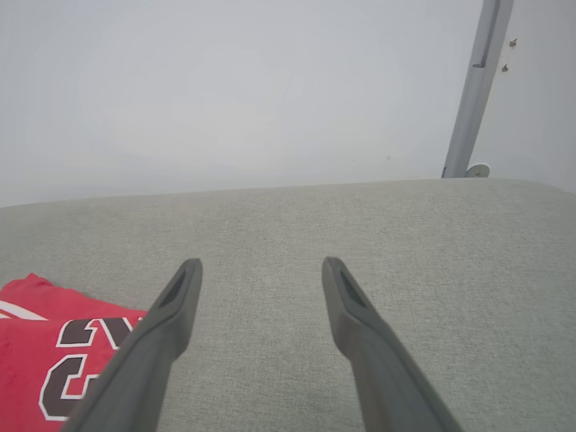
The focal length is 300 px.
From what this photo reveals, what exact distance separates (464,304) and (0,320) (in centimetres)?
39.3

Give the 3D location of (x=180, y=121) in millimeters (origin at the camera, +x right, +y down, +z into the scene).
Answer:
(-205, -180, 547)

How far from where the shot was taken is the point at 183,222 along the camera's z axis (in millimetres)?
389

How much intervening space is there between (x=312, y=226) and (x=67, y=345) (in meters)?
0.264

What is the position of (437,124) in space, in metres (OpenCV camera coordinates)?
(0.257, -0.158, 0.540)

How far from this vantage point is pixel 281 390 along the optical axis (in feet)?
0.738

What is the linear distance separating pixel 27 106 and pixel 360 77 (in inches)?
24.97

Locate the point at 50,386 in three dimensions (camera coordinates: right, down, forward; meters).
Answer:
(-0.170, 0.124, 0.192)

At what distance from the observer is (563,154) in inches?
24.18

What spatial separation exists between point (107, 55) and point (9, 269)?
376mm

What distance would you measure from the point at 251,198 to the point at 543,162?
23.54 inches

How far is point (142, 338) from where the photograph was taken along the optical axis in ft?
0.233

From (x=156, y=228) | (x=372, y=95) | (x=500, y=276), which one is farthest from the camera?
(x=372, y=95)

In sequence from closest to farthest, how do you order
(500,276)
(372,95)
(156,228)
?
1. (500,276)
2. (156,228)
3. (372,95)

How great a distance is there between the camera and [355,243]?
1.090 ft

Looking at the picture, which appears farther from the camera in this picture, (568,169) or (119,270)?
(568,169)

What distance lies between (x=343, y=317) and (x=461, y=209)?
34.6 cm

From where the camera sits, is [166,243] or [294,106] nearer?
[166,243]

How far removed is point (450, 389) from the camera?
219 millimetres

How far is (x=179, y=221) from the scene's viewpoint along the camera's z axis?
390mm

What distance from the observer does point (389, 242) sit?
13.07 inches

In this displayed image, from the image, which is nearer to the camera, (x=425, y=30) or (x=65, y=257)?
(x=65, y=257)

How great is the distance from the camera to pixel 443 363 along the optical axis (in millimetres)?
232
